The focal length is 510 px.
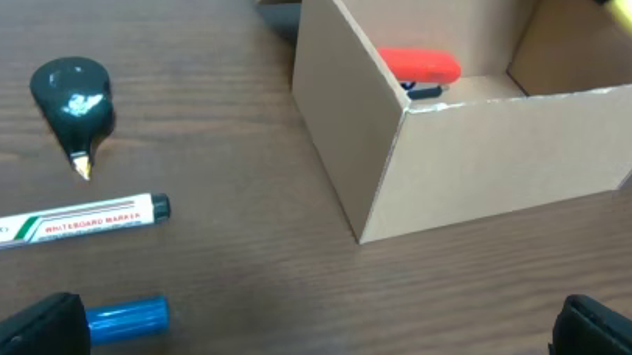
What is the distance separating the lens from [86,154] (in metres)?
0.283

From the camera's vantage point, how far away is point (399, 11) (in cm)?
33.5

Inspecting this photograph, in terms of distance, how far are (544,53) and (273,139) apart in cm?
21.5

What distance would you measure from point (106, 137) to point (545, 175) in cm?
26.1

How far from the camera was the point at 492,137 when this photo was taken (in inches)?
9.46

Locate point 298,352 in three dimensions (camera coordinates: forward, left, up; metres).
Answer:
(0.236, 0.008, -0.080)

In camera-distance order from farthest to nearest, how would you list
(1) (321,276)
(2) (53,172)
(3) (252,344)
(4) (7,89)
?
(4) (7,89), (2) (53,172), (1) (321,276), (3) (252,344)

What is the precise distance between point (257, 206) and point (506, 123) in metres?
0.140

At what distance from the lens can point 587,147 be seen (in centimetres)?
27.9

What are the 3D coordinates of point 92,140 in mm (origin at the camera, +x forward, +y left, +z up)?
(294, 131, 22)

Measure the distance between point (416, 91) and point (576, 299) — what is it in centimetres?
28.3

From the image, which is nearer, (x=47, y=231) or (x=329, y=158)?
(x=47, y=231)

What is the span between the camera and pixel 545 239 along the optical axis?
0.991 ft

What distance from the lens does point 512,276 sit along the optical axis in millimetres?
281

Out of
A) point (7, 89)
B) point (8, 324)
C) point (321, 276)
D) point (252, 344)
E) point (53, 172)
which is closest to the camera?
point (8, 324)

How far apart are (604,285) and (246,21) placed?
32.0cm

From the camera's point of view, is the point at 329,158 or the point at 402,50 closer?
the point at 329,158

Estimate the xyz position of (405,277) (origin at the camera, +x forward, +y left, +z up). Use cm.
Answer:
(27.1, -4.7, -5.3)

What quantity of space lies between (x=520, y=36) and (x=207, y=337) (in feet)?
1.042

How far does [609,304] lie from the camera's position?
0.277 meters

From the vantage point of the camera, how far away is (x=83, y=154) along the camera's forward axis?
0.282 metres

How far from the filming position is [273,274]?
0.261m
